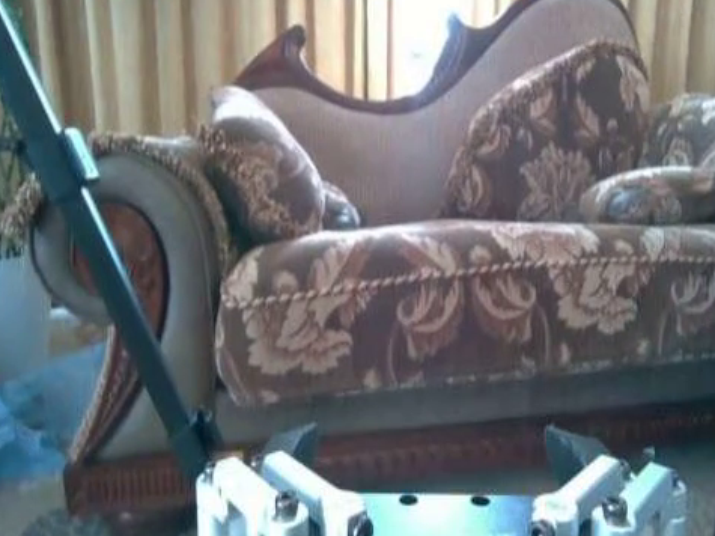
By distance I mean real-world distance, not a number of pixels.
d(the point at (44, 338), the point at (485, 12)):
2.10 metres
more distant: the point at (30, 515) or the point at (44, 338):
The point at (44, 338)
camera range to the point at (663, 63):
2.73 metres
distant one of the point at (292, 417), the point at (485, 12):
The point at (485, 12)
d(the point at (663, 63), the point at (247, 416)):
2.89 metres
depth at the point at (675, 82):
2.75 metres
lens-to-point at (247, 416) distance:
0.99 metres
